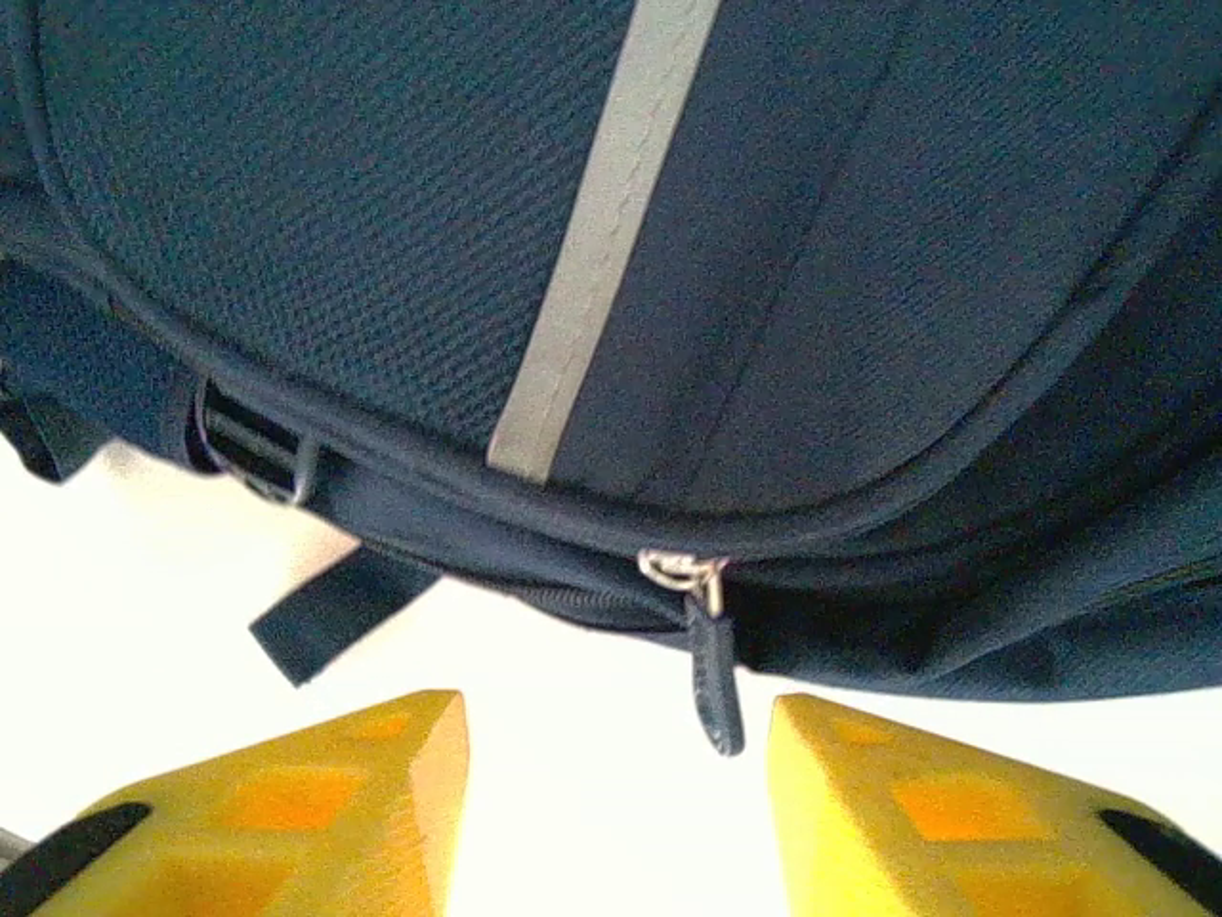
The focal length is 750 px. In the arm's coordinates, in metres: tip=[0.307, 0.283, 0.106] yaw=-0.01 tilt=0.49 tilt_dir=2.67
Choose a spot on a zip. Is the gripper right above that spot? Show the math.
Zip: pixel (711, 597)
Spot straight below the gripper: (692, 634)
Offset right in the image ~ 0.003 m
Offset up in the image ~ 0.007 m
Image right, in the arm's axes = (cos(yaw), sin(yaw)) = (cos(-0.01), sin(-0.01)) = (1.000, -0.010)
Image up, in the arm's axes = (-sin(yaw), cos(yaw)) = (0.010, 1.000)
Move = offset right * image right + offset up * image up = 0.003 * (1.000, -0.010) + 0.007 * (0.010, 1.000) = (0.003, 0.007) m
Goal = tip + move = (0.307, 0.283) + (0.003, 0.007) = (0.310, 0.290) m
Length of the move = sqrt(0.003**2 + 0.007**2) = 0.008 m
Lined up (within 0.02 m)? 0.008 < 0.02, so yes
